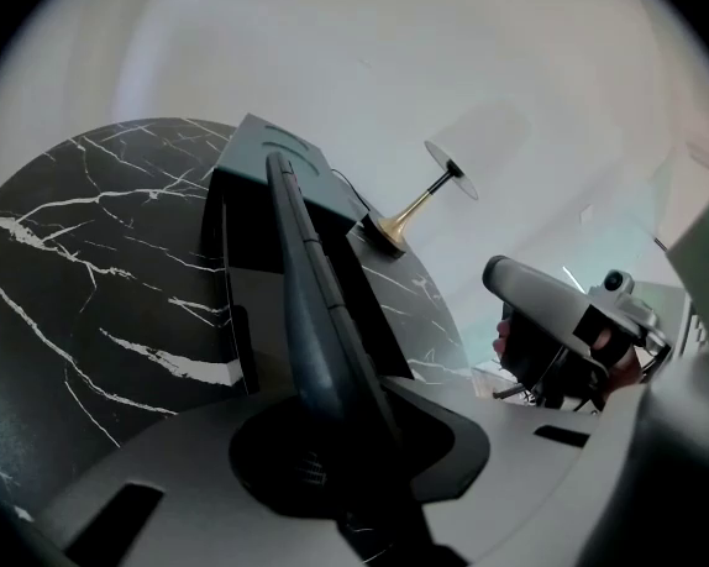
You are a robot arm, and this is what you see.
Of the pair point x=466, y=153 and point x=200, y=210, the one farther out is point x=466, y=153.
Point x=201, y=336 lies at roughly 4.2 in from the camera.
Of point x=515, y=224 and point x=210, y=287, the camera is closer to point x=210, y=287.
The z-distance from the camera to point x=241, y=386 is 4.2 in.
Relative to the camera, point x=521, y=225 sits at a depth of 23.6 in.
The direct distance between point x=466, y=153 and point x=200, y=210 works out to 15.8 in.
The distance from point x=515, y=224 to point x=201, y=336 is 37.2 in.
